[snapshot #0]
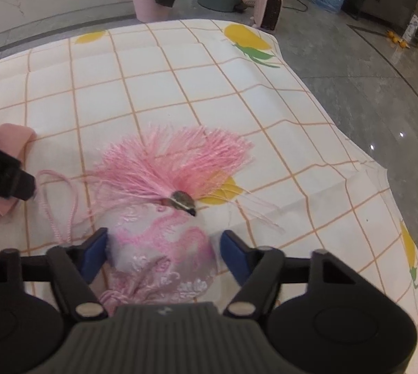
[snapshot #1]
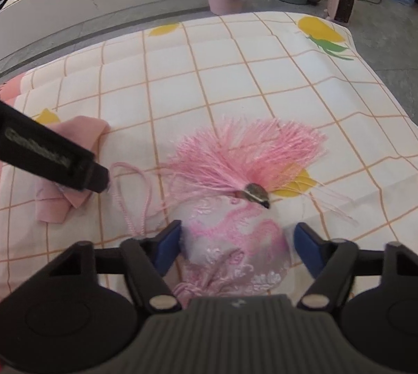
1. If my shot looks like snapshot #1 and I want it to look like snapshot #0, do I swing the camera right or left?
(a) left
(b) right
b
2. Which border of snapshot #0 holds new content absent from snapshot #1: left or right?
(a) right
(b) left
a
